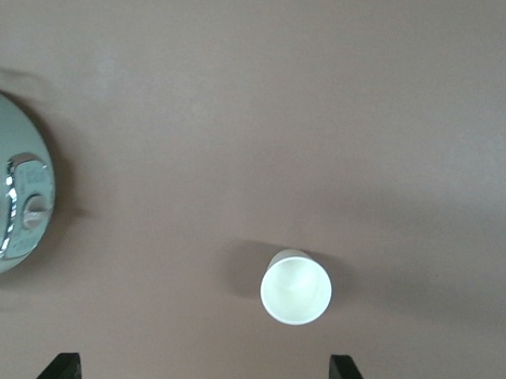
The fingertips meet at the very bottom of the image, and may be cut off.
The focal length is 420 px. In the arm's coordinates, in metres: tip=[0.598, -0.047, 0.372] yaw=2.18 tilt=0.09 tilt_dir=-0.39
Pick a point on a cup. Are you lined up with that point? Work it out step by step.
Cup: at (296, 285)
Going straight down, the gripper lands at: (245, 227)
Offset right in the image ~ 0.060 m
Offset up in the image ~ -0.060 m
Image right, in the arm's axes = (cos(yaw), sin(yaw)) = (cos(2.18), sin(2.18)) = (-0.572, 0.820)
Image up, in the arm's axes = (-sin(yaw), cos(yaw)) = (-0.820, -0.572)
Move = offset right * image right + offset up * image up = 0.060 * (-0.572, 0.820) + (-0.060) * (-0.820, -0.572) = (0.015, 0.084) m
Target = tip + move = (0.598, -0.047) + (0.015, 0.084) = (0.613, 0.037) m
Length of the move = sqrt(0.015**2 + 0.084**2) = 0.085 m
Lined up (within 0.02 m)? 0.085 >= 0.02, so no
